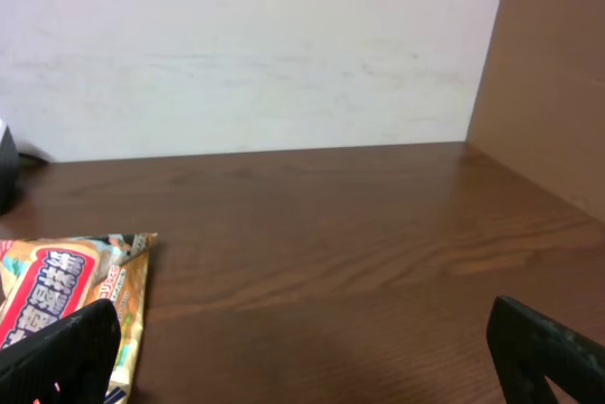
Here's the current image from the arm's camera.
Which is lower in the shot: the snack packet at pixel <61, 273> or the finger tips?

The finger tips are lower in the shot.

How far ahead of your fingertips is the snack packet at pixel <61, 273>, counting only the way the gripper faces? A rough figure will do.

Around 13 cm to go.

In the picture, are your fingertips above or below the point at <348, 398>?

In the picture, the fingertips are above the point at <348, 398>.

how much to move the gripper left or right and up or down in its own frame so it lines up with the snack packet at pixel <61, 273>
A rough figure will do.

It's 16 cm to the left and 8 cm down in the gripper's frame.

